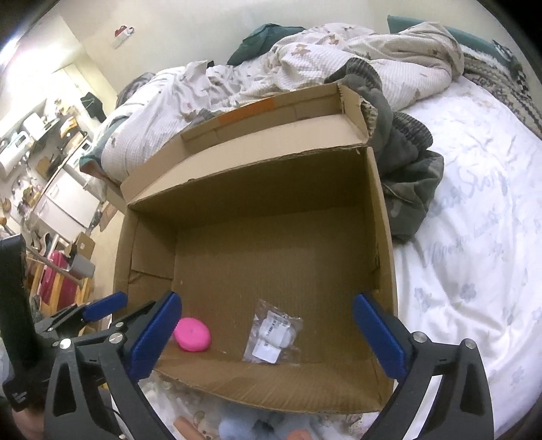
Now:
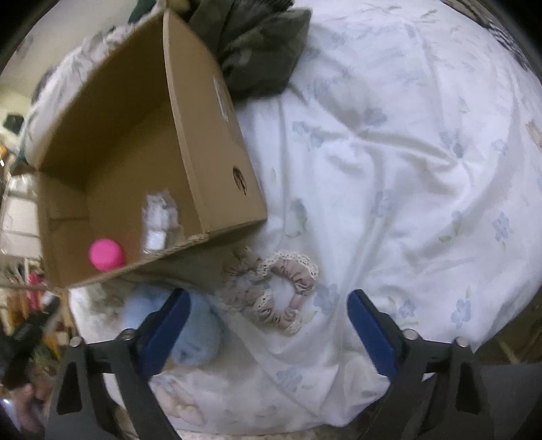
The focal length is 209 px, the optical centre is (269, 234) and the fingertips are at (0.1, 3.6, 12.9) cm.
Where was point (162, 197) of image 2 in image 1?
[287, 318]
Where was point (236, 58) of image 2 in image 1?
[389, 206]
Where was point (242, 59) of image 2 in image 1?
[393, 210]
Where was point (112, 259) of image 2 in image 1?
[201, 344]
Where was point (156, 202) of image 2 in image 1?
[279, 321]
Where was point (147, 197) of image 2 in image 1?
[263, 305]
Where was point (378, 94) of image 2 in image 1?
[476, 270]
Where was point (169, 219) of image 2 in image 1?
[289, 341]
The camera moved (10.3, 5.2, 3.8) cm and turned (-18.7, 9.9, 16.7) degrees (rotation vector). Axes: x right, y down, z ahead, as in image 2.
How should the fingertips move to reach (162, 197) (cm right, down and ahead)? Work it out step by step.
Match in image 1: (287, 318)
Lens distortion: too large to triangulate
Depth by eye ≈ 18.8 cm
Right of the camera ≈ -10.8 cm
Down from the camera ≈ -3.8 cm
Offset = (right, down, depth) − fingertips = (-10.8, -3.8, 18.8) − (0.1, 3.6, 12.9) = (-10.9, -7.4, 5.9) cm
Is that point where the fingertips would close? no
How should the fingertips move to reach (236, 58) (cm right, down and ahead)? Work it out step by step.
Match in image 1: (389, 206)
Lens distortion: too large to triangulate
Depth by eye ≈ 14.8 cm
Right of the camera ≈ -3.2 cm
Down from the camera ≈ -17.2 cm
Offset = (right, down, depth) − fingertips = (-3.2, -17.2, 14.8) − (0.1, 3.6, 12.9) = (-3.3, -20.8, 1.9) cm
Is that point where the fingertips would close? no
